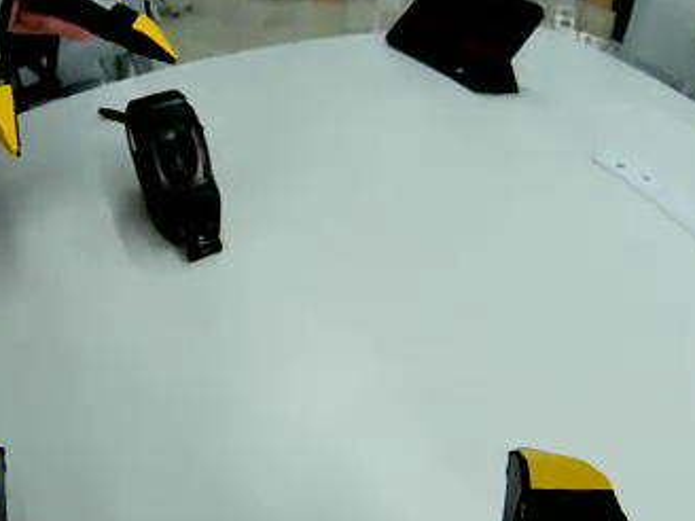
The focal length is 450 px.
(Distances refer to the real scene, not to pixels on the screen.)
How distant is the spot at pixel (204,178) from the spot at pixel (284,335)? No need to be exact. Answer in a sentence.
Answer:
The estimated distance from the spot at pixel (204,178) to the spot at pixel (284,335) is 113 mm.
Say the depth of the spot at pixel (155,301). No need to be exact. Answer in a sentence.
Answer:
In this image, the depth of the spot at pixel (155,301) is roughly 250 mm.
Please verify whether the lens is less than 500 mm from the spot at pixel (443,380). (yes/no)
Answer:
Yes
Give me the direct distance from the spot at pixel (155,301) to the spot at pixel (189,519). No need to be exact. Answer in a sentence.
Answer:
Going straight from the spot at pixel (155,301) to the spot at pixel (189,519) covers 137 mm.
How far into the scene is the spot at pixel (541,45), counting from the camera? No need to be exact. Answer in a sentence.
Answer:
The camera is separated from the spot at pixel (541,45) by 716 mm.
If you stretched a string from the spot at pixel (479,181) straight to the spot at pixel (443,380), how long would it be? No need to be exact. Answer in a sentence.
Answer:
A string stretched from the spot at pixel (479,181) to the spot at pixel (443,380) would measure 195 mm.
